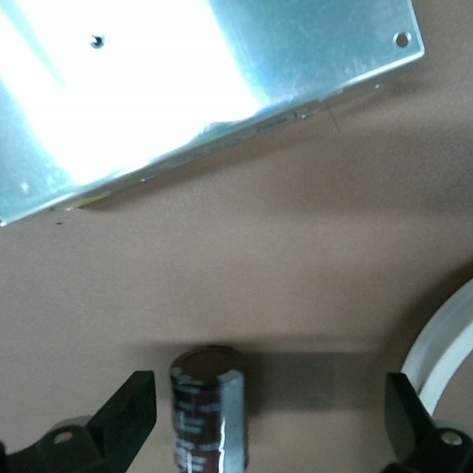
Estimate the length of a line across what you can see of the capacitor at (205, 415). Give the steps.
True size ≈ 2.7 cm
Edge pixels: (171, 416), (245, 414)
Size in the image = √((245 − 171)² + (416 − 414)²) = 74 px
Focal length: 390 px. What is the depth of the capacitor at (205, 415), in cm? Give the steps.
Distance = focal length × true size / size in the image = 390 × 2.7 / 74 = 14.2 cm
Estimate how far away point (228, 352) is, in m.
0.159
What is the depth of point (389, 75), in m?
0.111
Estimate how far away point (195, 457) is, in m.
0.142
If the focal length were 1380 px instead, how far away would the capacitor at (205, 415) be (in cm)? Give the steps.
Distance = focal length × true size / size in the image = 1380 × 2.7 / 74 = 50.4 cm
